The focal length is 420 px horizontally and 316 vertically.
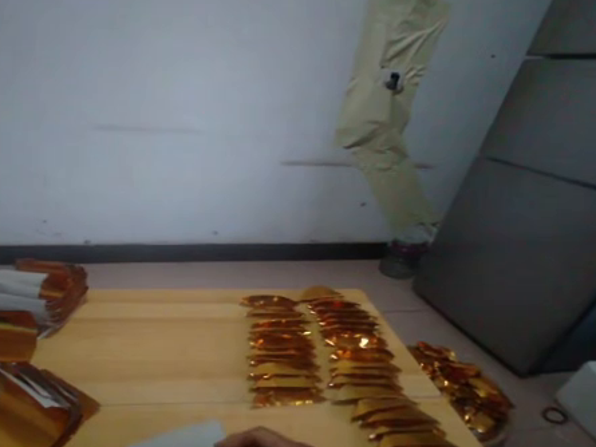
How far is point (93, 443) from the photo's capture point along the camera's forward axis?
1.255ft

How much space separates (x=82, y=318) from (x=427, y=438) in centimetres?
50.1

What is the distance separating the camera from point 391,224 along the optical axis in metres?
1.93

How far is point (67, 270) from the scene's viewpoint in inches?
24.12

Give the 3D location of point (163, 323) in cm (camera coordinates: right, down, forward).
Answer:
(-20.3, 20.1, 60.1)

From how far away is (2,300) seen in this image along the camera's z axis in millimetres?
507

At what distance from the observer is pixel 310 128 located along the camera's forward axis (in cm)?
160.9

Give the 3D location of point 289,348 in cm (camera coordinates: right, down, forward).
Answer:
(-1.2, 23.5, 58.4)

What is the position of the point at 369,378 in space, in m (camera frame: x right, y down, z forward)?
(0.093, 0.270, 0.549)

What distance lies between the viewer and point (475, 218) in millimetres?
1446

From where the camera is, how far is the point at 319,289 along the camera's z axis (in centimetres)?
75.5

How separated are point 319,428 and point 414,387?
158 mm

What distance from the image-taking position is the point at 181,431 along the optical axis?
413mm

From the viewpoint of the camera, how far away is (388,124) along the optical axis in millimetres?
1692
